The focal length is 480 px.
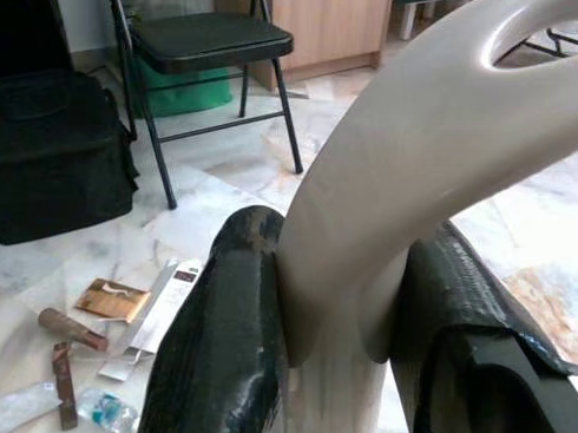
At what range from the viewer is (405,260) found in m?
0.07

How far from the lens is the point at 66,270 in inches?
42.71

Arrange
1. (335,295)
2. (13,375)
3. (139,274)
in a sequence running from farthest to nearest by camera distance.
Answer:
1. (139,274)
2. (13,375)
3. (335,295)

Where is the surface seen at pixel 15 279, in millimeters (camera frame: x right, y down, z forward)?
(-624, 143, 1059)

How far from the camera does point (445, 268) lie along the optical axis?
2.58 inches

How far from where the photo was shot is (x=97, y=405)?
829mm

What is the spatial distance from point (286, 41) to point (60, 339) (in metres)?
0.86

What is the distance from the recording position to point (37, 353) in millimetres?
912

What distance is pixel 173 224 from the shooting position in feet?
4.03

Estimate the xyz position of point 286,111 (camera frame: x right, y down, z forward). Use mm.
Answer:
(-9, -301, 1380)

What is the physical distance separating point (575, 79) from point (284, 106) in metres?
1.34

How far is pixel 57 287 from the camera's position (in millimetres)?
1046

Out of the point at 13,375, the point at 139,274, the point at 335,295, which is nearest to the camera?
the point at 335,295

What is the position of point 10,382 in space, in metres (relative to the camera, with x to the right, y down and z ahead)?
(-0.524, 0.312, 0.862)

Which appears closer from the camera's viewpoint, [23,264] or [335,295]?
[335,295]

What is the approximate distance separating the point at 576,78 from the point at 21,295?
1160 mm

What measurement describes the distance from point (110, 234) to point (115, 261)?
0.346ft

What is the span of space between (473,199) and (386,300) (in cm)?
1.9

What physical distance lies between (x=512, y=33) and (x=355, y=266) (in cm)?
4.4

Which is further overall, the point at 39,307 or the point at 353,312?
the point at 39,307

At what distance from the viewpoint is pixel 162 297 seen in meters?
0.99

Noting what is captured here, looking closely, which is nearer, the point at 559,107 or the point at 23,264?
the point at 559,107

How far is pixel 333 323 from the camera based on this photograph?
0.228 ft
